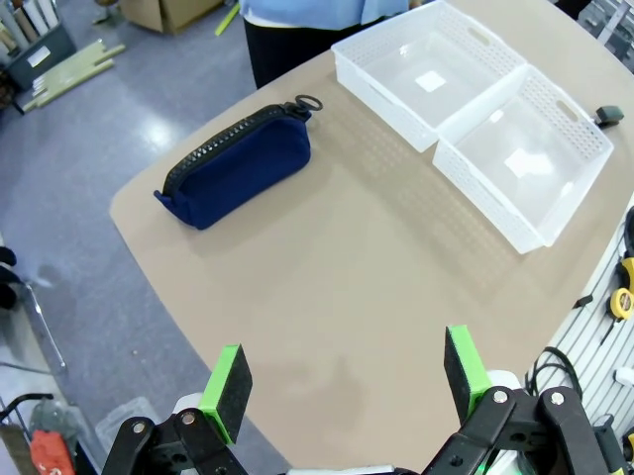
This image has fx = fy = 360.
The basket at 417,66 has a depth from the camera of 58 cm.
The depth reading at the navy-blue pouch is 45 cm.
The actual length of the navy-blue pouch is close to 21 cm.
